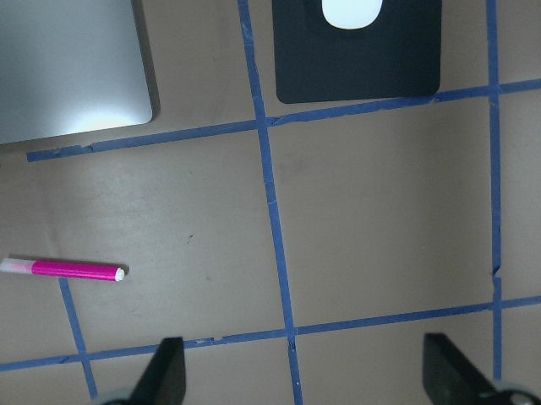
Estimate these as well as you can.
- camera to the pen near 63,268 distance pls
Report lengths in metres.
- 0.428 metres
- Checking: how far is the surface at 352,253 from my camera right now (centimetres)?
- 43.4 centimetres
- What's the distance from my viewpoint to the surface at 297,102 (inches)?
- 15.6 inches
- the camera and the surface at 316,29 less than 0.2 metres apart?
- no
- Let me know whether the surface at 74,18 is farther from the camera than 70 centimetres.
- no
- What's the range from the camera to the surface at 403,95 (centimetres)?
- 39.6 centimetres
